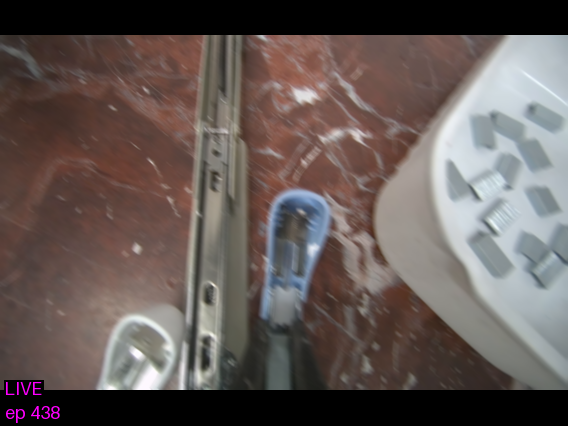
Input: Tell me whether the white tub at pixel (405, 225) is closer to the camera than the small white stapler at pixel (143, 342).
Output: no
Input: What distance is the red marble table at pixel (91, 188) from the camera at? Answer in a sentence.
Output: The red marble table at pixel (91, 188) sits 12.5 centimeters from the camera.
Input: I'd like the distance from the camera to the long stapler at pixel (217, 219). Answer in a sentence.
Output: The estimated depth of the long stapler at pixel (217, 219) from the camera is 10.5 centimeters.
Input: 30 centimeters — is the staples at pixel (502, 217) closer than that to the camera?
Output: yes
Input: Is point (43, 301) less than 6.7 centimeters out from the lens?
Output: no
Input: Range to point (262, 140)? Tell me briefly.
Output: From the lens, point (262, 140) is about 14.9 centimeters away.
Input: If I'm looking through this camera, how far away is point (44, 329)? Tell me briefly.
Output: Point (44, 329) sits 10.5 centimeters from the camera.
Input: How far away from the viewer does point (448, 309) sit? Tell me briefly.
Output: Point (448, 309) appears at a camera distance of 10.8 centimeters.
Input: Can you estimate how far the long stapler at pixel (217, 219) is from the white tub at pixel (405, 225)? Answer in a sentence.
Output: Measured point to point, the white tub at pixel (405, 225) and the long stapler at pixel (217, 219) are 9.6 centimeters apart.
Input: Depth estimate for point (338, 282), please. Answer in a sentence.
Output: In this image, the depth of point (338, 282) is roughly 13.3 centimeters.
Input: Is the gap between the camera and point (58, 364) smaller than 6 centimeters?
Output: no
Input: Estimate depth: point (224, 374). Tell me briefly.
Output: From the lens, point (224, 374) is about 10.1 centimeters away.
